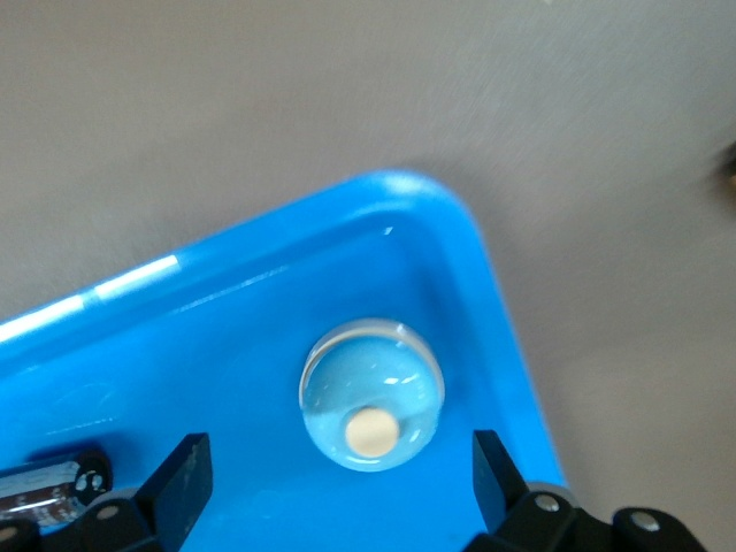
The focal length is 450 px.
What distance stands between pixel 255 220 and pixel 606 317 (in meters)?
0.160

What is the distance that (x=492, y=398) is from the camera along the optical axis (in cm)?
18.2

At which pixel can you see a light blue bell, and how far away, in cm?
(372, 397), 17.2 cm

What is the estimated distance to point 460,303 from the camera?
0.171 meters

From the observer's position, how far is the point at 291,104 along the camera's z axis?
184 millimetres

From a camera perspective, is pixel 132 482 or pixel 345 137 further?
pixel 132 482

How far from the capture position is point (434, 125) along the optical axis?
0.609ft

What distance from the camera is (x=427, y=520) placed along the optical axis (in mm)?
224

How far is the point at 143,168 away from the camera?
7.48 inches

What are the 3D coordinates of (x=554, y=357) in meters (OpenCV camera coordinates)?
(0.086, 0.037, 0.207)

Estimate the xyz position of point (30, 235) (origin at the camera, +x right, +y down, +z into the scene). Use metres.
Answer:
(-0.151, -0.019, 0.196)

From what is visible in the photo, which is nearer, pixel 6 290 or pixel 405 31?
pixel 405 31

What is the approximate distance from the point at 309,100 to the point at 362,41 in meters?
0.031

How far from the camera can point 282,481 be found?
22.0cm

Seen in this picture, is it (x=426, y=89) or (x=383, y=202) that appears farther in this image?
(x=426, y=89)

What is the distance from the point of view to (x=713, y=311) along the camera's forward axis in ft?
0.662

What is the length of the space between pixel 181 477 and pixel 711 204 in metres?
0.230

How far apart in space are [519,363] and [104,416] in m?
0.194
